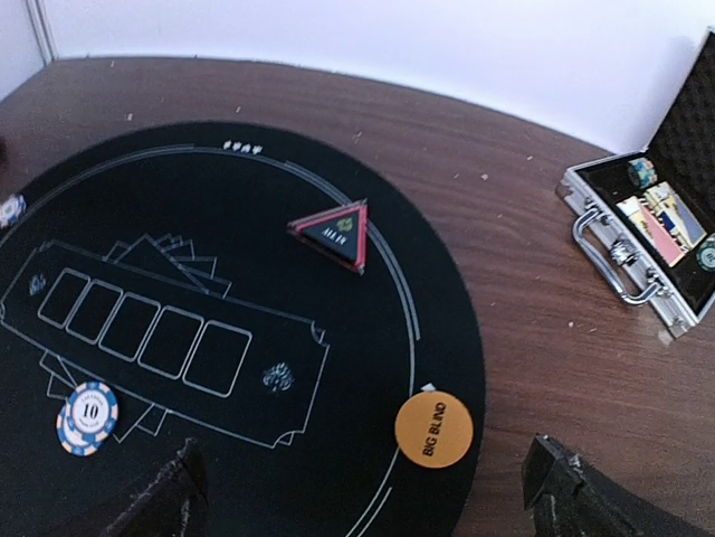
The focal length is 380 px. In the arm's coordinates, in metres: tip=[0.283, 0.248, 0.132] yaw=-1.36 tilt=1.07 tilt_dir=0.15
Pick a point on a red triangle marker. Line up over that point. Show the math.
Red triangle marker: pixel (336, 232)
Where the gripper would land: (348, 493)
Offset right in the picture ≈ -0.012 m
Offset up in the picture ≈ 0.184 m
Picture right, in the arm's axes = (cos(yaw), sin(yaw)) = (cos(-1.36), sin(-1.36)) = (0.209, -0.978)
Picture up, in the arm's axes = (-sin(yaw), cos(yaw)) = (0.978, 0.209)
Move = offset right × picture right + offset up × picture up = -0.012 × (0.209, -0.978) + 0.184 × (0.978, 0.209) = (0.177, 0.050) m
Goal = tip + move = (0.283, 0.248) + (0.177, 0.050) = (0.460, 0.298) m
Distance to move = √(0.177² + 0.050²) = 0.184 m
Lined up before moving (within 0.02 m)? 0.184 ≥ 0.02, so no
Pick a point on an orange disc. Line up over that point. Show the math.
Orange disc: pixel (432, 424)
Where the gripper would land: (348, 493)
Offset right in the picture ≈ 0.050 m
Offset up in the picture ≈ 0.042 m
Picture right, in the arm's axes = (cos(yaw), sin(yaw)) = (cos(-1.36), sin(-1.36)) = (0.209, -0.978)
Picture up, in the arm's axes = (-sin(yaw), cos(yaw)) = (0.978, 0.209)
Move = offset right × picture right + offset up × picture up = 0.050 × (0.209, -0.978) + 0.042 × (0.978, 0.209) = (0.052, -0.040) m
Goal = tip + move = (0.283, 0.248) + (0.052, -0.040) = (0.335, 0.208) m
Distance to move = √(0.052² + (-0.040)²) = 0.066 m
Lined up before moving (within 0.02 m)? 0.066 ≥ 0.02, so no
